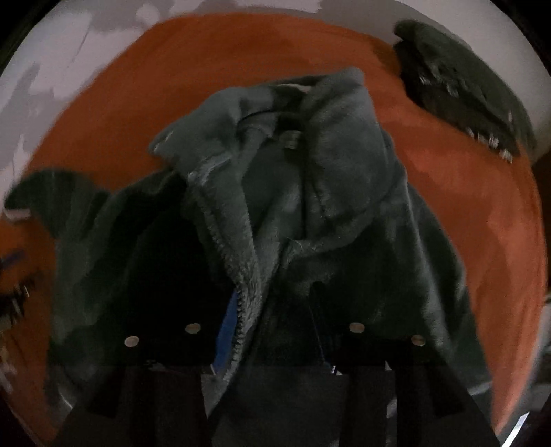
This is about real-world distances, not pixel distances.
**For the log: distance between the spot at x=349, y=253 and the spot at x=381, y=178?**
Approx. 7.2 cm

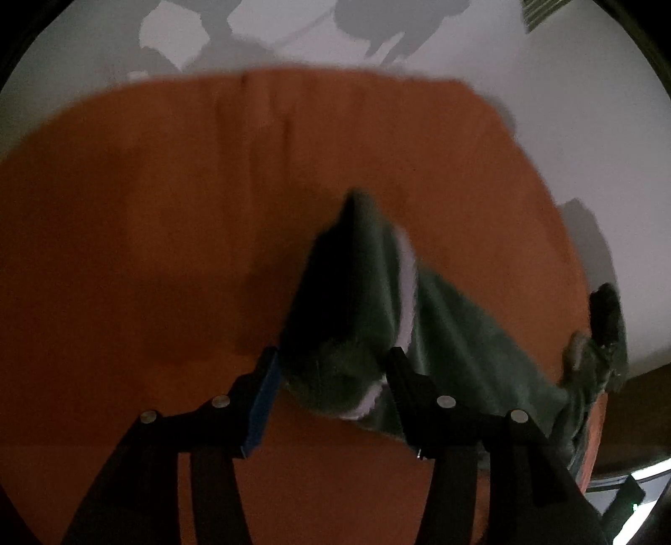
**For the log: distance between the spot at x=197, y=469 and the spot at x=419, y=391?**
Approx. 7.4 cm

